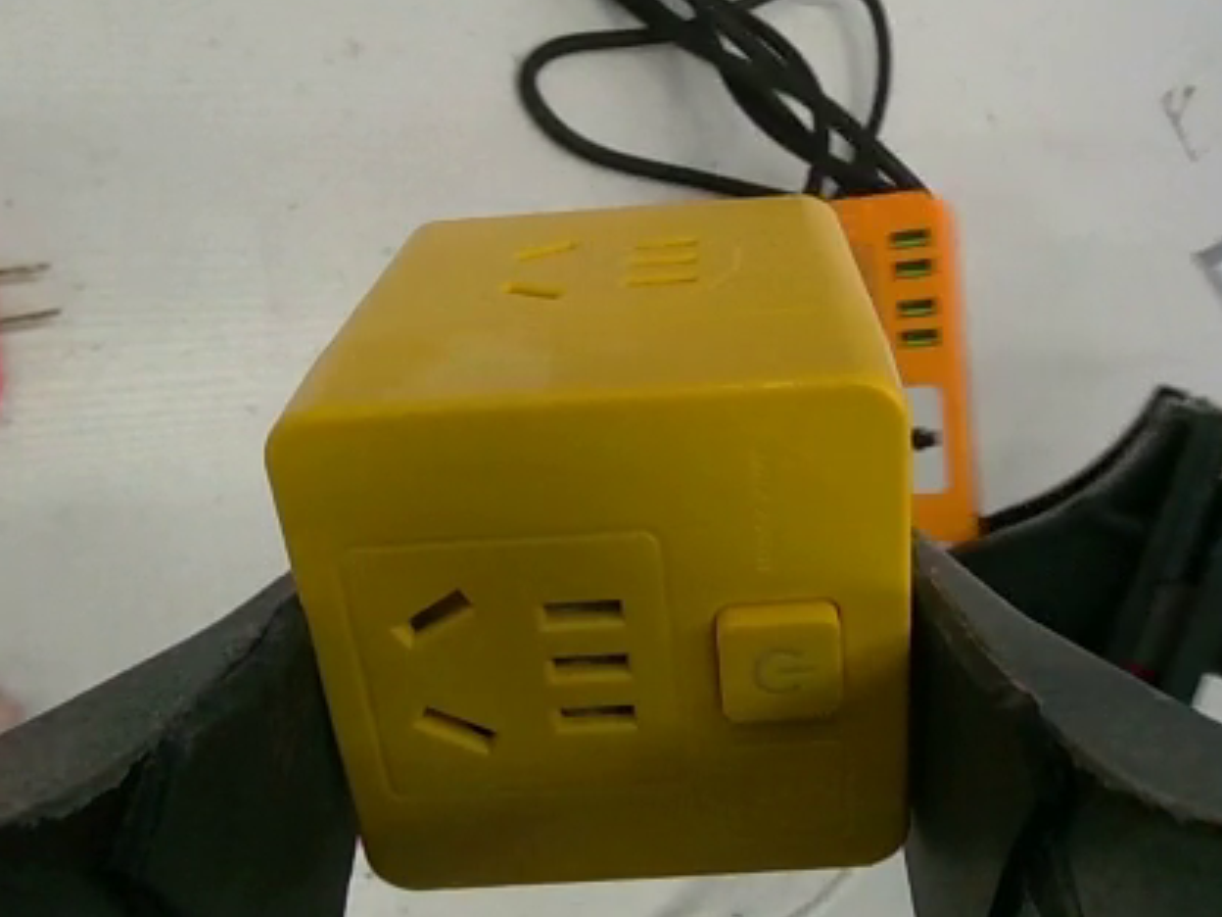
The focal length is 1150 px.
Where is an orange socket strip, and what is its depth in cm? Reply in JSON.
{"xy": [903, 239], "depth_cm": 35.3}
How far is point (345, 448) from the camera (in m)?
0.098
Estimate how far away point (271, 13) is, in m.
0.355
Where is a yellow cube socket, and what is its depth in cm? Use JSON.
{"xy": [588, 465], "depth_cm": 9.9}
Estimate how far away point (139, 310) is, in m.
0.321
